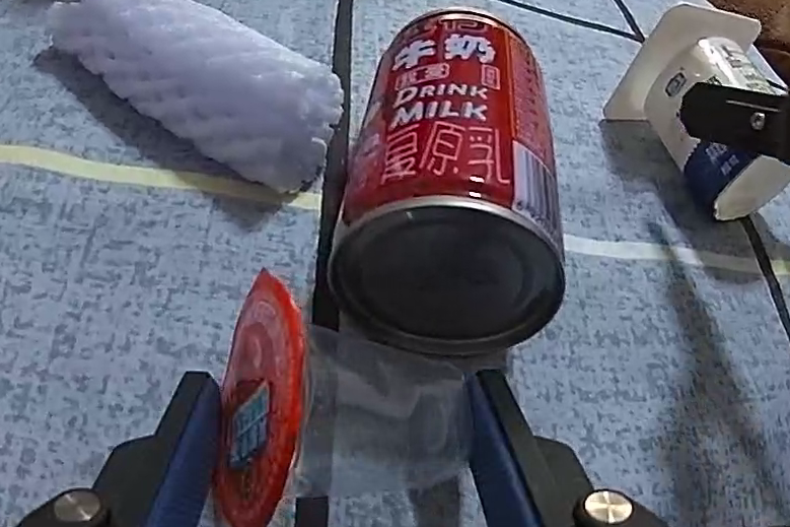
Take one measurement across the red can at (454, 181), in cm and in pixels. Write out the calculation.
Real size ≈ 4.6 cm
Endpoints: (346, 190), (555, 174)
Apparent size = √((555 − 346)² + (190 − 174)²) = 210 px
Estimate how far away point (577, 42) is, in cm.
27.1
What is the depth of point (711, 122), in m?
0.17
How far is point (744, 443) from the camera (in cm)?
14.1
